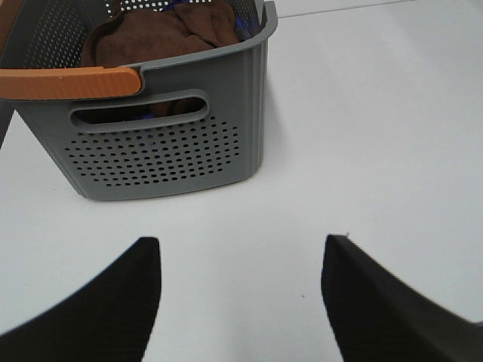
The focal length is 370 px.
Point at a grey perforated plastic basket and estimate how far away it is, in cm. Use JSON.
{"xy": [167, 158], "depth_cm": 38.1}
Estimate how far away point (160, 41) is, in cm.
42.2
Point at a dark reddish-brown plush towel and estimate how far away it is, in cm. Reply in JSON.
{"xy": [152, 34], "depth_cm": 43.3}
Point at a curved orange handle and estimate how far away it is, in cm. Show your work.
Position in the image: (69, 82)
Edges: (70, 68), (71, 99)
Size in pixels = √((71 − 70)² + (99 − 68)²) = 31 px
Actual size ≈ 2.4 cm
Distance from the camera = focal length × actual size ÷ size in pixels = 370 × 2.4 ÷ 31 = 28.6 cm
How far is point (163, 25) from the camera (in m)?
0.485
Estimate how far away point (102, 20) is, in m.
0.605
